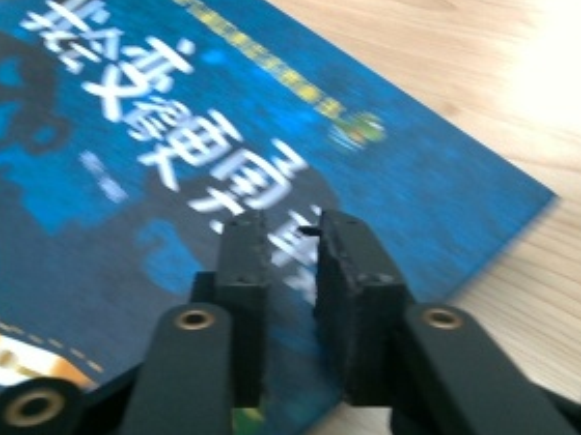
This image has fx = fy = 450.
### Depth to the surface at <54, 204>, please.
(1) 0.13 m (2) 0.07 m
(1) 0.13 m

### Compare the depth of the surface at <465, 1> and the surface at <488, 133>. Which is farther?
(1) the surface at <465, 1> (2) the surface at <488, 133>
(1) the surface at <465, 1>

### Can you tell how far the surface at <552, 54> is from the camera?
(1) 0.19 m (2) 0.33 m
(1) 0.19 m

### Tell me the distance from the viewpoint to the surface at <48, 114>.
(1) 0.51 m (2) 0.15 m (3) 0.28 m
(2) 0.15 m

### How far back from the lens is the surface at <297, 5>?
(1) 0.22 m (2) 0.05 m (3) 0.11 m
(1) 0.22 m

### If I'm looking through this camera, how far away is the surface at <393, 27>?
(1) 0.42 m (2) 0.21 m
(2) 0.21 m

